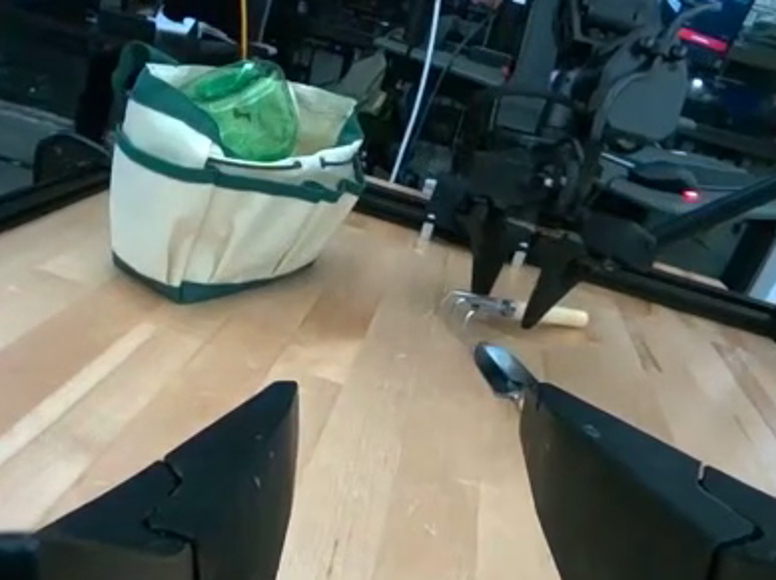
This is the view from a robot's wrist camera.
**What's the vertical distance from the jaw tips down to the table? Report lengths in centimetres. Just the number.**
16.9

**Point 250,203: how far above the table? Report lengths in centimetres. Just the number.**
8.2

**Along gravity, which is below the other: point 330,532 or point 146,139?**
point 330,532

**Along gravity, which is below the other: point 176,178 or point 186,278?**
point 186,278

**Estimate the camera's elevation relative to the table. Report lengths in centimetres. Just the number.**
22.9

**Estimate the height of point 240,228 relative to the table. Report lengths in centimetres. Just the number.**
6.1

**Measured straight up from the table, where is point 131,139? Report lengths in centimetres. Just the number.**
10.5

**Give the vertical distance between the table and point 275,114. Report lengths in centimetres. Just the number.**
13.4

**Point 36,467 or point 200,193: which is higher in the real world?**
point 200,193

